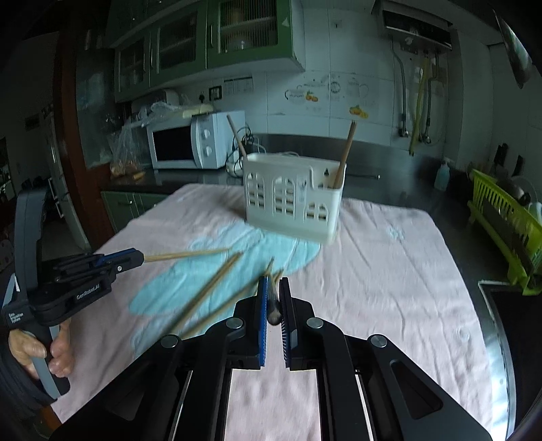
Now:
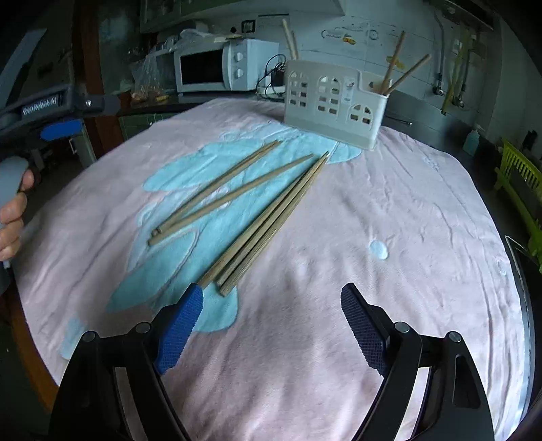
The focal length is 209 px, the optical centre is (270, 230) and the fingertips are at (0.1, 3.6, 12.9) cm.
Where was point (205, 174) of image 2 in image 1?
[178, 299]
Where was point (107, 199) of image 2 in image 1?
[102, 318]
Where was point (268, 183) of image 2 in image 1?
[231, 308]
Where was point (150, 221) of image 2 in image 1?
[140, 346]
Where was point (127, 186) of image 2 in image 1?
[116, 307]
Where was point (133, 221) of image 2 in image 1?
[128, 343]
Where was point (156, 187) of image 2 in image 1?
[140, 311]
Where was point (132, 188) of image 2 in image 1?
[120, 309]
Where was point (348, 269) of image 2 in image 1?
[293, 385]
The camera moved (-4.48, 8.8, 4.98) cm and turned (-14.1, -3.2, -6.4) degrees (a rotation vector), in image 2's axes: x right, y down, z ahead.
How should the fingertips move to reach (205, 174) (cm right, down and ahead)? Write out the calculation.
Same point in image 1: (178, 299)
Lens distortion: too large to triangulate
Estimated depth: about 25.1 cm
Right of the camera: about -8.2 cm
Down from the camera: about -7.1 cm
From the fingertips = (right, down, depth) - fingertips = (-8.2, -7.1, 25.1) - (0.1, 3.6, 12.9) = (-8.3, -10.7, 12.2) cm
Is that point where the fingertips would close? no
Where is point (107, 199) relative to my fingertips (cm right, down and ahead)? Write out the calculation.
Same point in image 1: (102, 318)
Lens distortion: too large to triangulate
Estimated depth: about 21.6 cm
Right of the camera: about -21.9 cm
Down from the camera: about -4.2 cm
From the fingertips = (right, down, depth) - fingertips = (-21.9, -4.2, 21.6) - (0.1, 3.6, 12.9) = (-22.0, -7.8, 8.7) cm
Is that point where the fingertips would close? no
